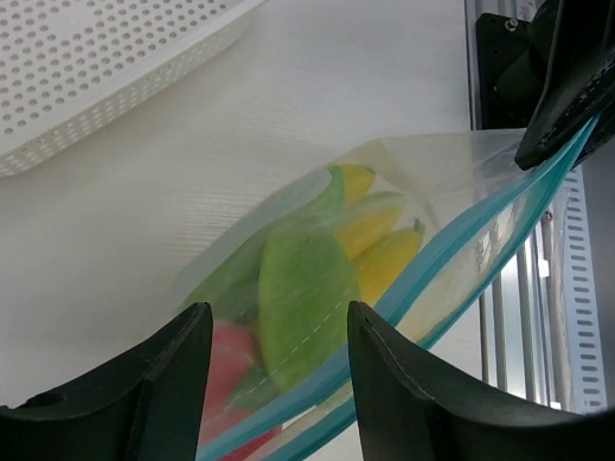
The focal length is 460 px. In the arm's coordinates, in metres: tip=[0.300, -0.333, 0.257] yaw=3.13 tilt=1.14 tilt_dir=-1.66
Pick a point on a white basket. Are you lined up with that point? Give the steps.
White basket: at (14, 62)
Going straight down, the gripper lands at: (228, 354)
Error right in the picture: about -0.189 m
Error up in the picture: about 0.236 m
Picture right, in the arm's axes = (cos(yaw), sin(yaw)) = (cos(3.13), sin(3.13)) = (-1.000, 0.012)
Picture up, in the arm's axes = (-sin(yaw), cos(yaw)) = (-0.012, -1.000)
Move = error right * picture right + error up * picture up = -0.189 * (-1.000, 0.012) + 0.236 * (-0.012, -1.000) = (0.186, -0.238) m
Target = tip + move = (0.300, -0.333) + (0.186, -0.238) = (0.486, -0.571) m
Distance to move = sqrt(0.186^2 + (-0.238)^2) = 0.302 m
Lined up (within 0.02 m)? 0.302 >= 0.02, so no
